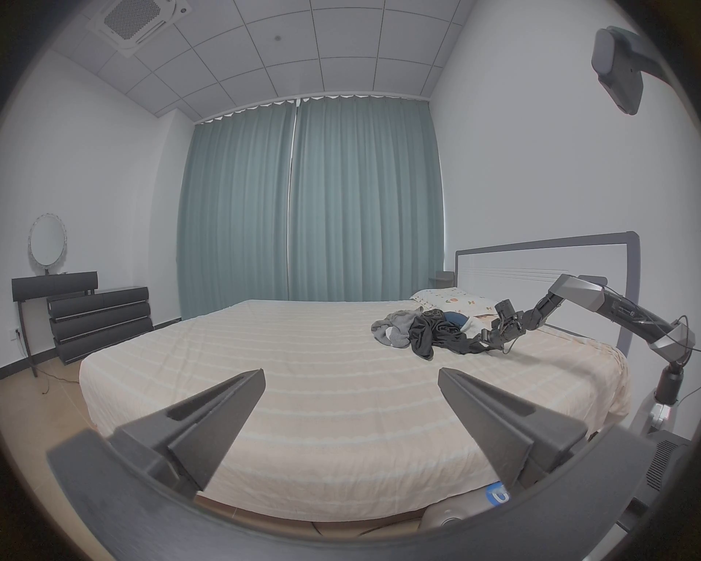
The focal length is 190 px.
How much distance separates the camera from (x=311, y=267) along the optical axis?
1.973 metres

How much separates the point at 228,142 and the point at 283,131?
2.521 feet

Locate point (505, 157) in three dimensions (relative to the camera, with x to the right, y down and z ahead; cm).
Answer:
(103.0, -80.5, 88.1)

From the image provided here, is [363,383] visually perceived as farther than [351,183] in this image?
No

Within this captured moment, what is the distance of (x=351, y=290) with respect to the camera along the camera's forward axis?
6.518 feet

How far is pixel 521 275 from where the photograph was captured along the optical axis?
859 millimetres

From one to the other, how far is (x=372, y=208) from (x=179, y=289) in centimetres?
268.7

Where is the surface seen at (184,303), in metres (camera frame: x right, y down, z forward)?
(-2.219, 0.315, 2.033)

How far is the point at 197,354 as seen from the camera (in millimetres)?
544

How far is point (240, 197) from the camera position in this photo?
1905 millimetres

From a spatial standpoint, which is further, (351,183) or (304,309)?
(351,183)

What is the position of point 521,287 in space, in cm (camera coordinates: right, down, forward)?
(99.7, 4.3, 85.8)

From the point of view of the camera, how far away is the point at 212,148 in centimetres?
184.7

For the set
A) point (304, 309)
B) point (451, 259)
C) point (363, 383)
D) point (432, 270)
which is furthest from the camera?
point (432, 270)

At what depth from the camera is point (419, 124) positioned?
1.821m

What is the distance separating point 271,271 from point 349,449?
1.950 m

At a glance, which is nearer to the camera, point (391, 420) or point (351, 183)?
point (391, 420)

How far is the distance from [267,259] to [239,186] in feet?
3.157

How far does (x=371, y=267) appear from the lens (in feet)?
6.450

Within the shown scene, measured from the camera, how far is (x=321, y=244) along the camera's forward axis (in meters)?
1.953

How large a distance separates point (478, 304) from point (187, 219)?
317.9 cm

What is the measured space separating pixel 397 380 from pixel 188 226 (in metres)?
2.814

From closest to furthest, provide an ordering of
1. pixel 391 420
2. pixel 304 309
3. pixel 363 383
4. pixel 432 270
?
pixel 391 420 < pixel 363 383 < pixel 304 309 < pixel 432 270
